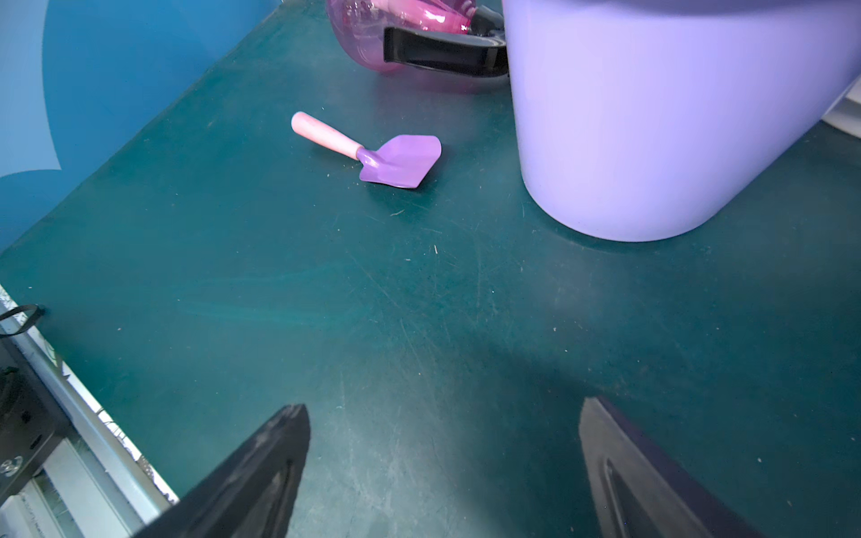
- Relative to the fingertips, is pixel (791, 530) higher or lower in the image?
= lower
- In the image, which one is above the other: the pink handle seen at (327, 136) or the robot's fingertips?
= the pink handle seen at (327, 136)
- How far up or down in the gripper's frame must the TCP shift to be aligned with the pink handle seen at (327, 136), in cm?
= up by 5.0
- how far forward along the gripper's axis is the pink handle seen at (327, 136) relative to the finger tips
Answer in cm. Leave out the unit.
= 30.2
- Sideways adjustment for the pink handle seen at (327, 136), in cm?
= left by 12.5
